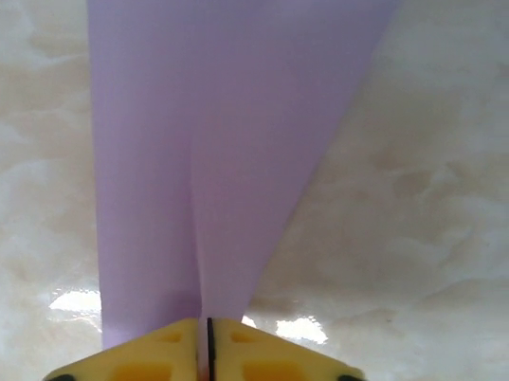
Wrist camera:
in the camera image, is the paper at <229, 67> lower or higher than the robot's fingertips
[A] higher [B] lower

A

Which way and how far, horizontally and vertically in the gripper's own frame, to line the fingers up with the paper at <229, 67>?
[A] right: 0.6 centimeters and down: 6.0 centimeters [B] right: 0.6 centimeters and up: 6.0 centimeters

B

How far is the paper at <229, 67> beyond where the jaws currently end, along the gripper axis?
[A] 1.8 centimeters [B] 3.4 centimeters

B

